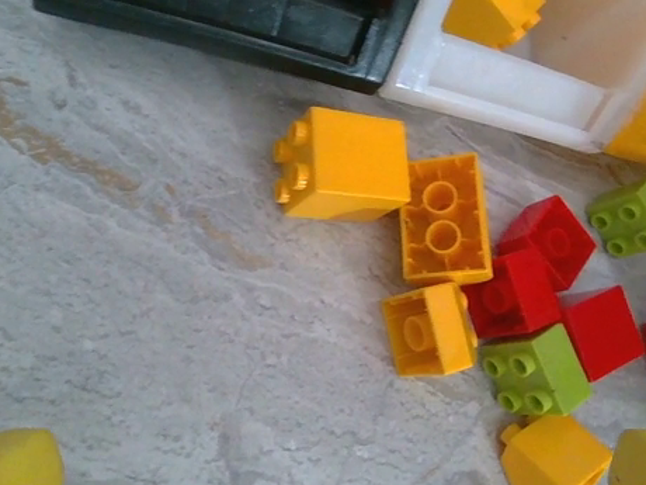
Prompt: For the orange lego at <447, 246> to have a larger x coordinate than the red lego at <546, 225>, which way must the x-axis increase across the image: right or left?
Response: left

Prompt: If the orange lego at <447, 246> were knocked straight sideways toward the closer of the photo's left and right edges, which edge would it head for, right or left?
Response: right

